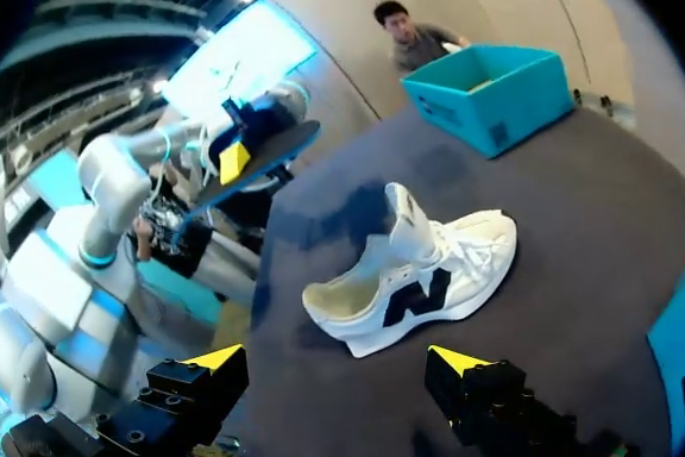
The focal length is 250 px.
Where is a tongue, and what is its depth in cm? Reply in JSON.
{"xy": [410, 239], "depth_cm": 22.6}
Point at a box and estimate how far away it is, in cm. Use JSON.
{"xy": [490, 96], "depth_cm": 30.4}
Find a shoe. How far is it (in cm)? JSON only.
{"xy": [432, 270], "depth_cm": 25.6}
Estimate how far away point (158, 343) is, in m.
0.595
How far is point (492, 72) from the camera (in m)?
0.489
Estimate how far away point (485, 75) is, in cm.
53.9
